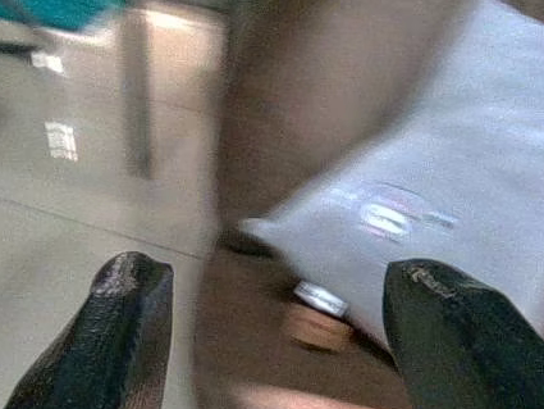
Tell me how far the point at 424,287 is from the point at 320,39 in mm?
499

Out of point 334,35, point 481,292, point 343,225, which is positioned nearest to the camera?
point 481,292

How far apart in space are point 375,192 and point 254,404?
0.230 meters

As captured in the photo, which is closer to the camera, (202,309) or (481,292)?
(481,292)

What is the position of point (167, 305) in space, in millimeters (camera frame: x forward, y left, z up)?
(98, 20, -20)

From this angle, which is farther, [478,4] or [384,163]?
[478,4]

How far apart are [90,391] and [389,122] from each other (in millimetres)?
584

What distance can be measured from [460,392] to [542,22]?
0.683m

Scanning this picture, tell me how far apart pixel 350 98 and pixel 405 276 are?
1.633 ft

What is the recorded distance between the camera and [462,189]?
0.469m

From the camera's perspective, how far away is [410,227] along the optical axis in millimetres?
450

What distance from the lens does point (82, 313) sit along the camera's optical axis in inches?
2.89

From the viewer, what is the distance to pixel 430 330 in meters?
0.084

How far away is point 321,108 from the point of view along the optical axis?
21.65 inches

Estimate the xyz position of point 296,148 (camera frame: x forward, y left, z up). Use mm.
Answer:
(539, -24, 57)

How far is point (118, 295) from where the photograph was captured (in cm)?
7.6

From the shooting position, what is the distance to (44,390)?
60 mm

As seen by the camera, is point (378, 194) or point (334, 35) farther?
point (334, 35)

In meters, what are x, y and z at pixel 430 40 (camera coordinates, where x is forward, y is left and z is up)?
(0.627, -0.182, 0.189)

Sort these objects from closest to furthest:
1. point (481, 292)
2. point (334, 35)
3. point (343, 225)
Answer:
point (481, 292) → point (343, 225) → point (334, 35)

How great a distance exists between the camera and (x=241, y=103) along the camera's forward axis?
532 millimetres

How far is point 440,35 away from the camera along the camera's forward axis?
629 millimetres

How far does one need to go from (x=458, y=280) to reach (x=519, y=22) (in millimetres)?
600
